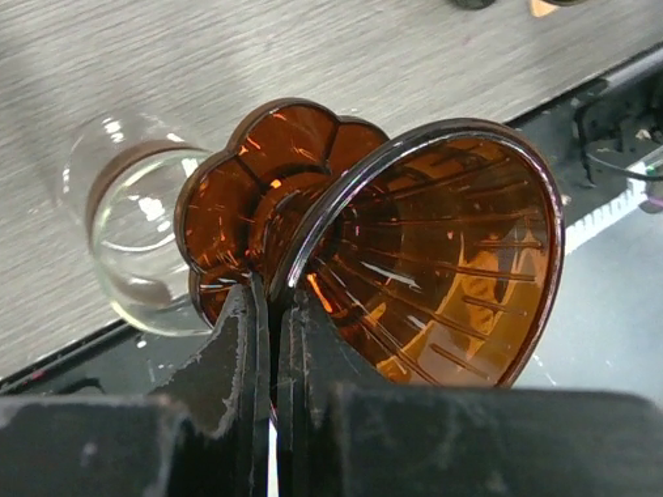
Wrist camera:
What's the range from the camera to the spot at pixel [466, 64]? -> 40.7 cm
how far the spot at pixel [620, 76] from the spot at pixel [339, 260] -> 38.1 cm
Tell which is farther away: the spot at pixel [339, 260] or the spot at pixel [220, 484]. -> the spot at pixel [339, 260]
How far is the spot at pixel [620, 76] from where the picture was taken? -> 48.3 cm
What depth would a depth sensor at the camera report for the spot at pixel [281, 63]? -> 34.3 cm
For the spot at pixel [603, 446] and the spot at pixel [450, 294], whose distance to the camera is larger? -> the spot at pixel [450, 294]
